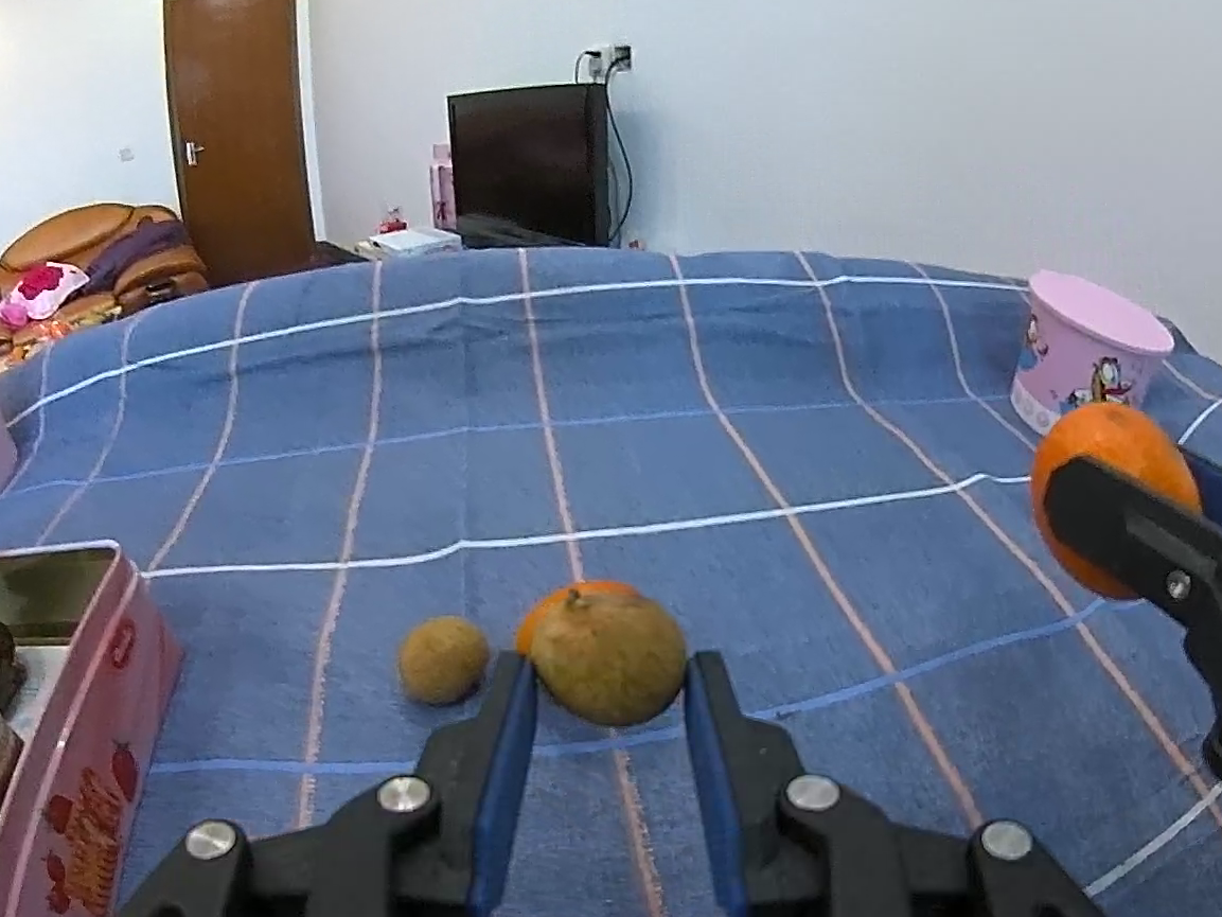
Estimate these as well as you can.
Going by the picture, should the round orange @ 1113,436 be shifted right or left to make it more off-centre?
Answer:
right
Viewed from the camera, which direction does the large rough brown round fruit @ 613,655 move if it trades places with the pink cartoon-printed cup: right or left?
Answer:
right
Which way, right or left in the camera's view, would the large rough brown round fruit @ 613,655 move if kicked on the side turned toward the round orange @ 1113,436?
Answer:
left
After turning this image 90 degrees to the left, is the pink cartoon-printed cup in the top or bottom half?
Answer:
top
